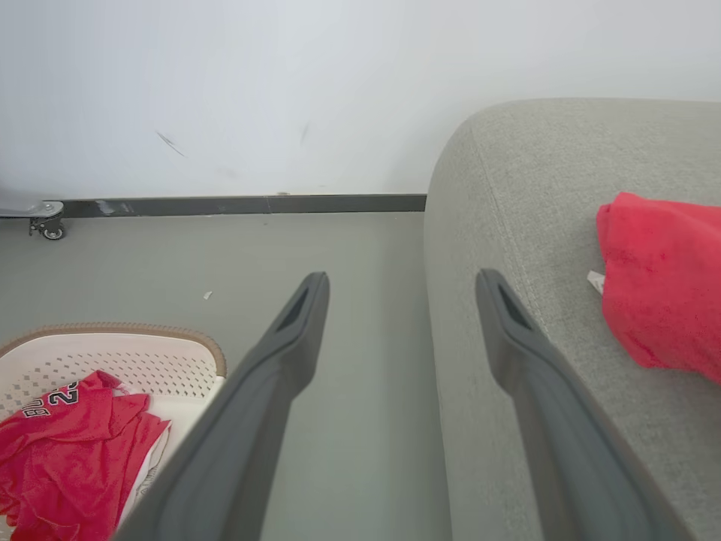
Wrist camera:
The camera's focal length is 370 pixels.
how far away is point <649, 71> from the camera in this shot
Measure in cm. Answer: About 55.8 cm.
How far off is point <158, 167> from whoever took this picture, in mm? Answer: Around 736 mm.
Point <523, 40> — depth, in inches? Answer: Point <523, 40> sits about 21.3 in away.
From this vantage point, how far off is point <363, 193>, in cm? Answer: The camera is 76.7 cm from point <363, 193>.
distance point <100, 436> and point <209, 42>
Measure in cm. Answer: Roughly 56.7 cm in a straight line.
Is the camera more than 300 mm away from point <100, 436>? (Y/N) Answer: Y
